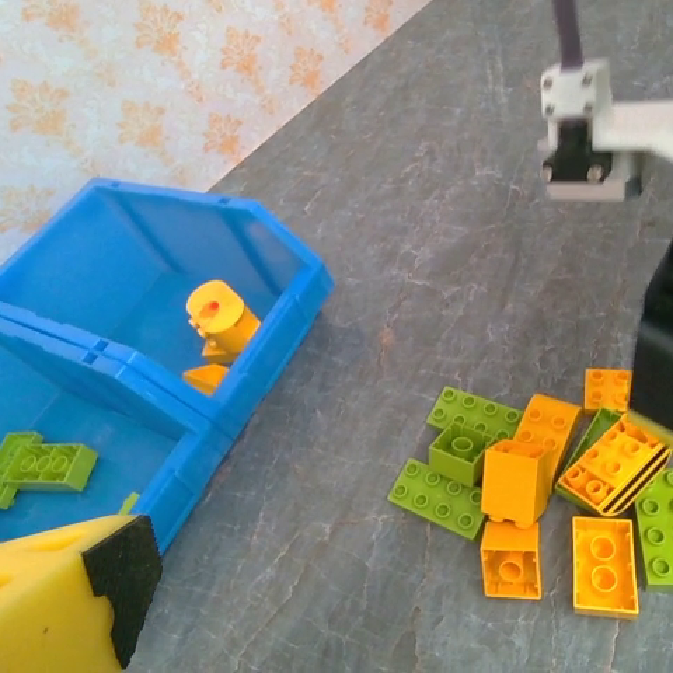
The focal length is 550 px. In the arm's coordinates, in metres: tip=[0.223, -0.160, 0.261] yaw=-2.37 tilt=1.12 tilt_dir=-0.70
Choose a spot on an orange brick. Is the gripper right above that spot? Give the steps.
Orange brick: at (606, 589)
Spot straight below the gripper: below the picture
Gap right in the picture ≈ 0.046 m
Gap up in the picture ≈ 0.042 m
Picture right, in the arm's axes = (cos(yaw), sin(yaw)) = (cos(-2.37), sin(-2.37)) = (-0.717, -0.697)
Picture up, in the arm's axes = (-sin(yaw), cos(yaw)) = (0.697, -0.717)
Move = gap right × picture right + gap up × picture up = 0.046 × (-0.717, -0.697) + 0.042 × (0.697, -0.717) = (-0.004, -0.062) m
New position = tip + move = (0.223, -0.160) + (-0.004, -0.062) = (0.219, -0.222) m
Distance to move = √((-0.004)² + (-0.062)²) = 0.062 m
Lined up (within 0.02 m)? 0.062 ≥ 0.02, so no
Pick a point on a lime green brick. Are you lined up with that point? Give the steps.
Lime green brick: at (668, 522)
Spot straight below the gripper: below the picture
Gap right in the picture ≈ 0.086 m
Gap up in the picture ≈ 0.075 m
Picture right, in the arm's axes = (cos(yaw), sin(yaw)) = (cos(-2.37), sin(-2.37)) = (-0.717, -0.697)
Picture up, in the arm's axes = (-sin(yaw), cos(yaw)) = (0.697, -0.717)
Move = gap right × picture right + gap up × picture up = 0.086 × (-0.717, -0.697) + 0.075 × (0.697, -0.717) = (-0.009, -0.114) m
New position = tip + move = (0.223, -0.160) + (-0.009, -0.114) = (0.214, -0.274) m
Distance to move = √((-0.009)² + (-0.114)²) = 0.114 m
Lined up (within 0.02 m)? 0.114 ≥ 0.02, so no
